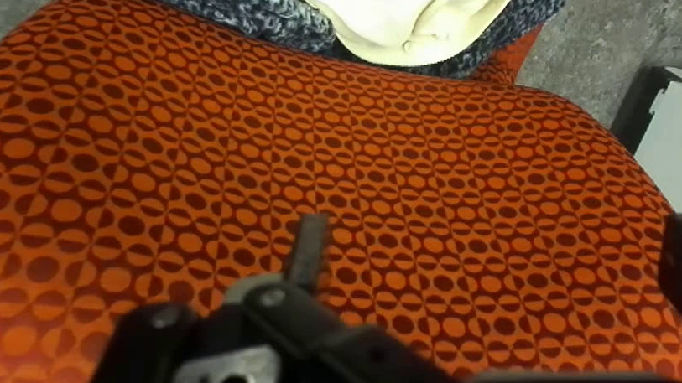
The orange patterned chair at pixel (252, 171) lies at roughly 14.5 inches from the camera.
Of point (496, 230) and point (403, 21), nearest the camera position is point (496, 230).
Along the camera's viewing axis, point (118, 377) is 3.8 inches out.
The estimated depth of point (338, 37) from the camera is 20.9 inches.
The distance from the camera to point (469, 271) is 13.9 inches.
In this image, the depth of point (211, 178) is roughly 13.8 inches.
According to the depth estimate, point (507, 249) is 14.5 inches from the camera.
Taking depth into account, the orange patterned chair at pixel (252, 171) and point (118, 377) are 10.9 inches apart.
